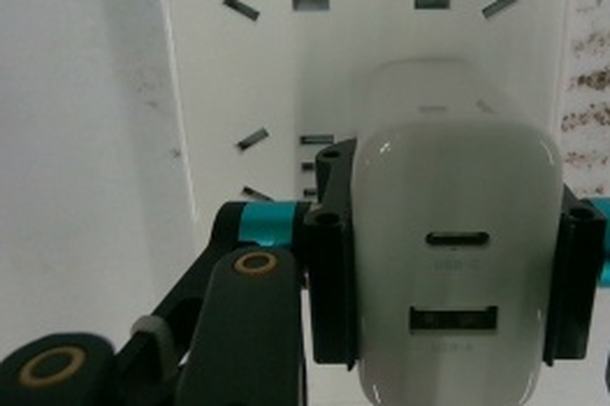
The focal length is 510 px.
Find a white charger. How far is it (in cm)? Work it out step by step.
Location: (458, 163)
Opposite edges: (356, 238), (555, 238)
Apparent size = 555 - 356 = 199 px
Physical size ≈ 3.0 cm
Depth = focal length · physical size / apparent size = 510 · 3.0 / 199 = 7.7 cm
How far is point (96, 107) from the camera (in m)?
0.136
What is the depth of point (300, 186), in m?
0.115
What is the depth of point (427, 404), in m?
0.085
